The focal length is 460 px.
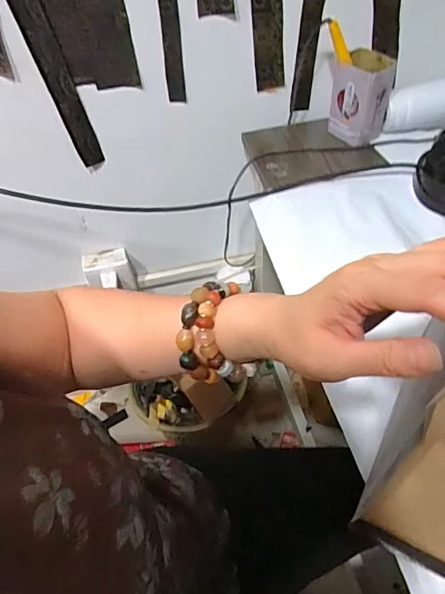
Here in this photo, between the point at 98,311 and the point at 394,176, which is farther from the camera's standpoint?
the point at 394,176

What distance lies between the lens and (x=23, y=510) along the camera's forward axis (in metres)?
0.22

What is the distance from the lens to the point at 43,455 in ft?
0.80

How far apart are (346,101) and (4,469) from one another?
25.93 inches

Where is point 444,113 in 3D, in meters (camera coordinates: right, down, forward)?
(0.347, -0.286, 0.711)

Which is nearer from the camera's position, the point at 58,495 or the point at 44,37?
the point at 58,495

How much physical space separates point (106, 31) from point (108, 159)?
0.616 feet

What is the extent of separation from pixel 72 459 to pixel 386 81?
0.65 meters

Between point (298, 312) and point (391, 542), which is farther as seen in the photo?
point (391, 542)

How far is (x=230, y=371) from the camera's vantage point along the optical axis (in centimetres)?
32.7

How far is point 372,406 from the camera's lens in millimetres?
456

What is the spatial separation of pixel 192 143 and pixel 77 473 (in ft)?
2.04

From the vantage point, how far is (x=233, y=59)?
2.271ft

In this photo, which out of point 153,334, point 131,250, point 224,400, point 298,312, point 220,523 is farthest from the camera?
point 224,400

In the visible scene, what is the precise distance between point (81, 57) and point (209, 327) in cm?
55.5

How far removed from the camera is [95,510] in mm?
250

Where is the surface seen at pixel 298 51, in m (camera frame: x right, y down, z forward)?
(0.114, -0.364, 0.692)

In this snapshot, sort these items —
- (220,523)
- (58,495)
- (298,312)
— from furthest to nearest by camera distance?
(220,523) → (298,312) → (58,495)

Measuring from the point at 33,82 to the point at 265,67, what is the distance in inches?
13.22

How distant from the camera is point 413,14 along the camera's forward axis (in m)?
0.68

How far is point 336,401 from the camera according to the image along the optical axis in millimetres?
472

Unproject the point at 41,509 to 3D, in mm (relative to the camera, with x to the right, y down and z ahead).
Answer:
(-87, 103, 223)

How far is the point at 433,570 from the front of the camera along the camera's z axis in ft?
1.19
